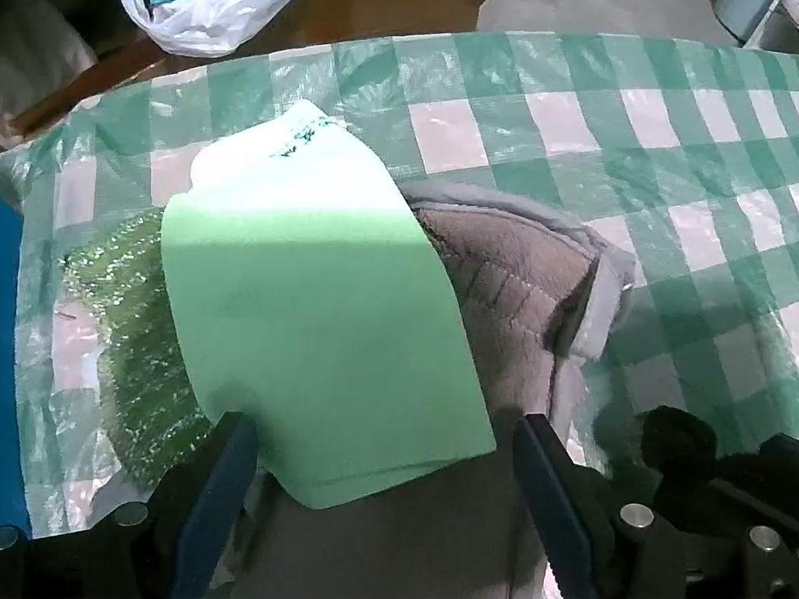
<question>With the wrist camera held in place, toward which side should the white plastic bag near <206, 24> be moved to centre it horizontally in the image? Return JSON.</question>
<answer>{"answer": "right"}</answer>
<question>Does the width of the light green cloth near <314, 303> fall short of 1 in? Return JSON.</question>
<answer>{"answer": false}</answer>
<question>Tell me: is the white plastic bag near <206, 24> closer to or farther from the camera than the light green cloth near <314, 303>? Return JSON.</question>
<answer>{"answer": "farther"}</answer>
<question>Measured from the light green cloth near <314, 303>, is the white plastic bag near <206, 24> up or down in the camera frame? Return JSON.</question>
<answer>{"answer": "up"}</answer>
